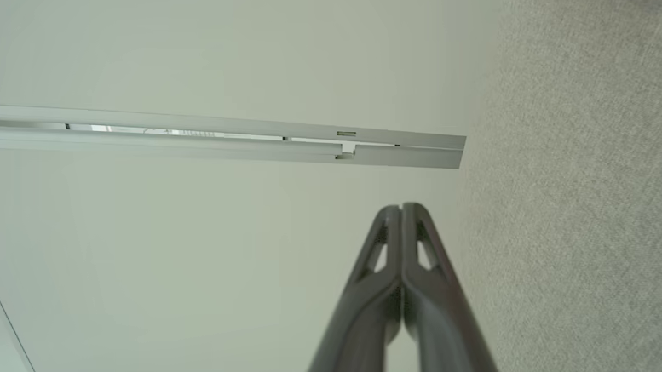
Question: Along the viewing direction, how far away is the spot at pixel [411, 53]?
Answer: approx. 70.1 centimeters

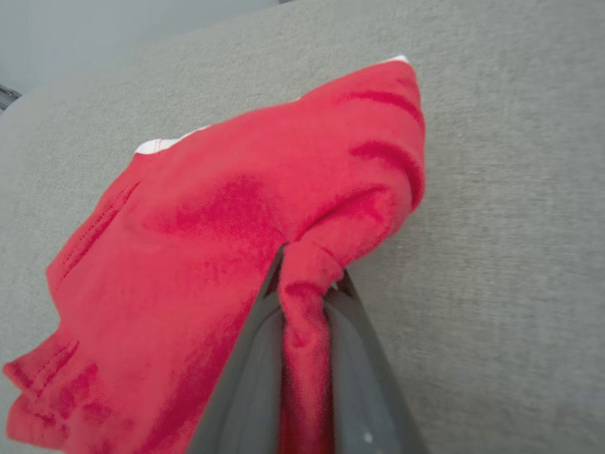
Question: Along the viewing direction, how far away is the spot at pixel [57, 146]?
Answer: approx. 30.2 centimeters

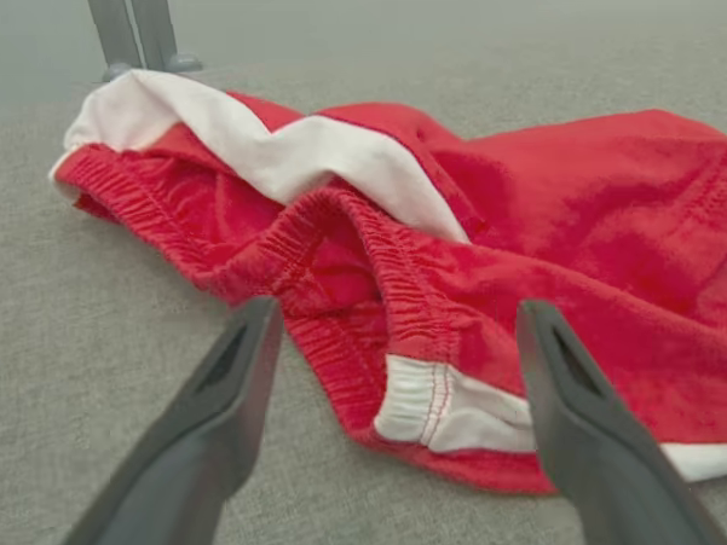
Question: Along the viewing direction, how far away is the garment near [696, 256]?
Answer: approx. 18.3 centimeters

